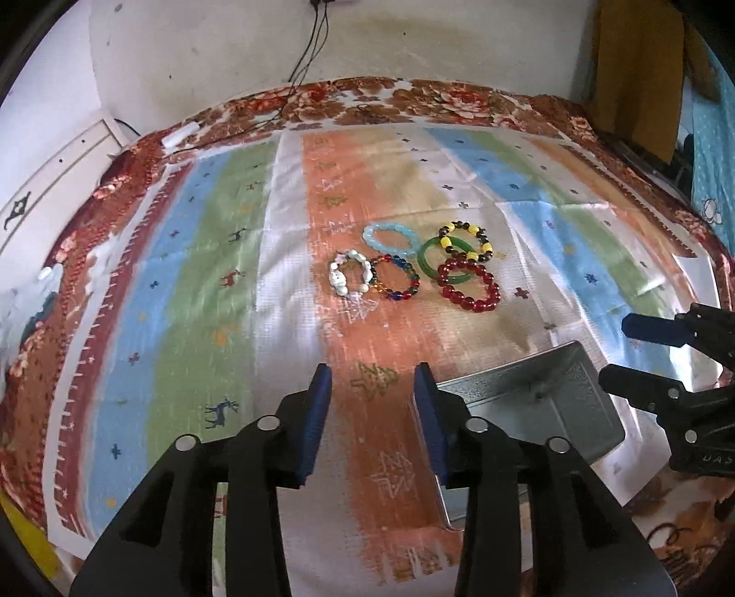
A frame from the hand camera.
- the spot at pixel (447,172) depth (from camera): 46.7 centimeters.
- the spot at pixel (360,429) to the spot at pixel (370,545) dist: 9.5 centimeters.
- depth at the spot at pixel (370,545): 14.4 centimeters.
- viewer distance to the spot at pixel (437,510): 16.3 centimeters.
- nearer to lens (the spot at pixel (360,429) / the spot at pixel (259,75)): The spot at pixel (360,429).
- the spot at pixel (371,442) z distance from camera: 20.0 centimeters.
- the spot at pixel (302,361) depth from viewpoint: 24.2 centimeters.
